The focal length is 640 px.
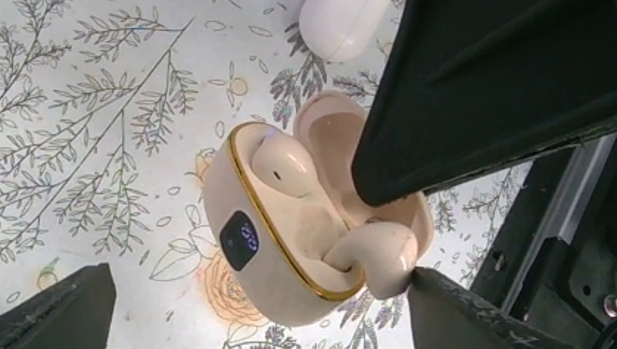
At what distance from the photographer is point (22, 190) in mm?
262

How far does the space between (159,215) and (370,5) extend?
0.516ft

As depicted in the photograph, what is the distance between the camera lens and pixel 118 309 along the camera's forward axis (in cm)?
26.8

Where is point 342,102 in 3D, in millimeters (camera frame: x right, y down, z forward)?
(9, -19, 174)

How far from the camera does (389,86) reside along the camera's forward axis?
0.155 m

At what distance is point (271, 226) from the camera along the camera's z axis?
15.1 centimetres

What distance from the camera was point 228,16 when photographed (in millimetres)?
329

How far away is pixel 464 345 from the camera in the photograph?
110 millimetres

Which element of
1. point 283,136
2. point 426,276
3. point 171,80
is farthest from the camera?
point 171,80

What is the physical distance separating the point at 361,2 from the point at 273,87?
0.065 metres

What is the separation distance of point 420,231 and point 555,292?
0.839 ft

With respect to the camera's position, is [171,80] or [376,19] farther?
[376,19]

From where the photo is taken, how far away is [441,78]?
0.146 meters

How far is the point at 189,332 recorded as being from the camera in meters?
0.279

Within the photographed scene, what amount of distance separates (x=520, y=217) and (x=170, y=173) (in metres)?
0.220

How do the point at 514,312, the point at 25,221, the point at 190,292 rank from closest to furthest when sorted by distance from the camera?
the point at 25,221 → the point at 190,292 → the point at 514,312

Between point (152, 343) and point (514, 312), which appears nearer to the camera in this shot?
point (152, 343)

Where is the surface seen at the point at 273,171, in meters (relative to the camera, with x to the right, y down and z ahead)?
(-0.009, -0.001, 0.156)

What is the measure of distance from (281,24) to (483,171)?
0.215 meters

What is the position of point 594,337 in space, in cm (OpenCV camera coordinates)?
(17.0, 9.8, 38.5)

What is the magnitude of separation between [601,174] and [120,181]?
0.302m

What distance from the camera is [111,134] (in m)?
0.285

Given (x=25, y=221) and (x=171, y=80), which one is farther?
(x=171, y=80)
